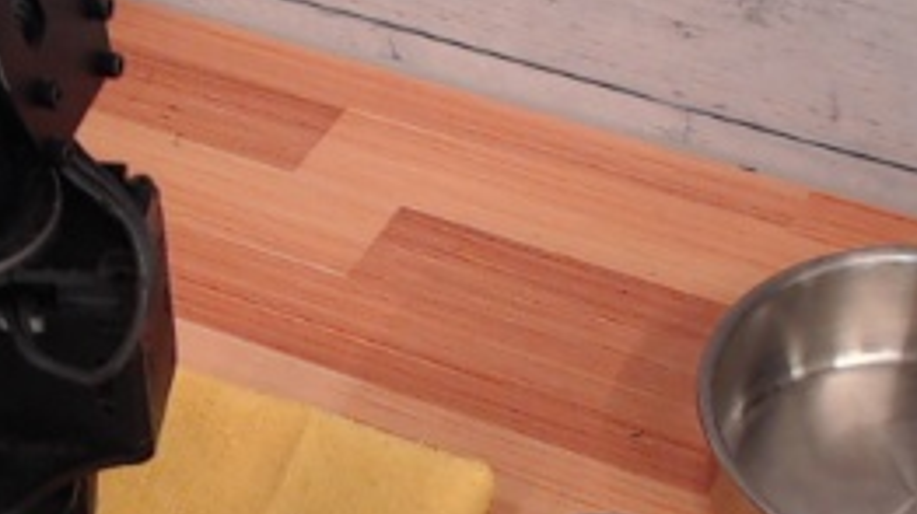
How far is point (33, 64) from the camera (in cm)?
33.5
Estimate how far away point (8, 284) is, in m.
0.358
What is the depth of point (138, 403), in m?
0.377
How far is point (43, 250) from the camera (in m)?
0.358
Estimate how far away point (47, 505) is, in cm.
45.2
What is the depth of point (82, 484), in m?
0.446
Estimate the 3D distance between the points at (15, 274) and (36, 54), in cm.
4.0
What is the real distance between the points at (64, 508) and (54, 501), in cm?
0.3
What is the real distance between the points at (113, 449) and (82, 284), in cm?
4.0
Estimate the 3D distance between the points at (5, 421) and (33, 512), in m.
0.074
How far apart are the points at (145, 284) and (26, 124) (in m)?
0.041
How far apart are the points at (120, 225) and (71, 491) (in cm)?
10.1
